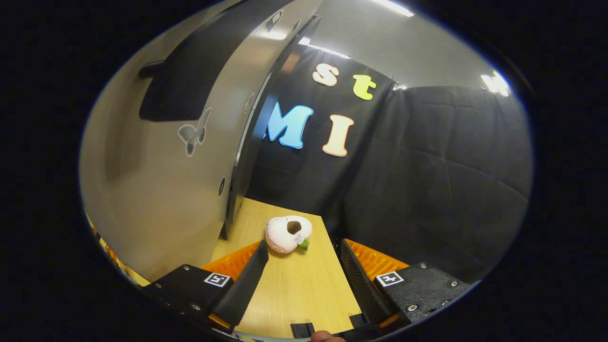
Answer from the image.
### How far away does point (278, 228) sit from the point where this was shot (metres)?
0.486m

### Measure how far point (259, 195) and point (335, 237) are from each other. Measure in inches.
24.9in

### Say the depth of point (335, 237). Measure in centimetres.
100.4cm

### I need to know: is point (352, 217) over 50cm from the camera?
yes

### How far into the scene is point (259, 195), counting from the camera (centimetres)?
87.3cm

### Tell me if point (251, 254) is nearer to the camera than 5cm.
no

